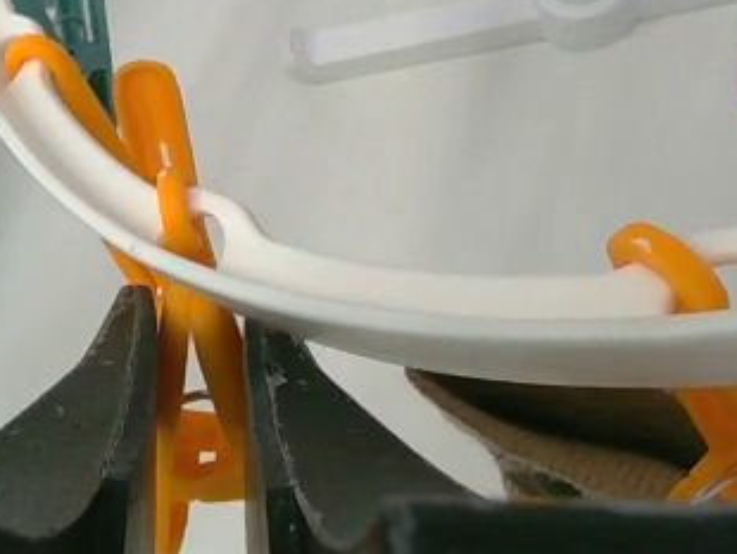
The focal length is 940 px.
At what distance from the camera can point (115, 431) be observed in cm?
8.5

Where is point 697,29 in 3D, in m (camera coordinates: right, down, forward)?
(0.183, -0.140, 0.540)

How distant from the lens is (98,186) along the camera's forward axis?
136 millimetres

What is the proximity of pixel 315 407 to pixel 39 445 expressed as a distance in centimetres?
2.9

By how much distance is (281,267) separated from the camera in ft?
0.402

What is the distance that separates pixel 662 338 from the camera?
10.9cm

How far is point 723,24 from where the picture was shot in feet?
1.763

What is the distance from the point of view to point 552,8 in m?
0.543

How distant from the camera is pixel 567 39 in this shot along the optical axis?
550 millimetres

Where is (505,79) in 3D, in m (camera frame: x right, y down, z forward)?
(0.079, -0.117, 0.559)

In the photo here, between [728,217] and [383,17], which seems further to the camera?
[383,17]

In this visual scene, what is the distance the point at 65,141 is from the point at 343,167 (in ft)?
1.383

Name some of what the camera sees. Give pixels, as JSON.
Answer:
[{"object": "hanger", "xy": [424, 296]}]

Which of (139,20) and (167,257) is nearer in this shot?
(167,257)

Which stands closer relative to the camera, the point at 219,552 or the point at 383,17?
the point at 219,552

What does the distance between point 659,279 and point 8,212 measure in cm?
57.7

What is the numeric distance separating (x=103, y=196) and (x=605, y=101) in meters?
0.442

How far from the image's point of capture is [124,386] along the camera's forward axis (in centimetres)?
9.7
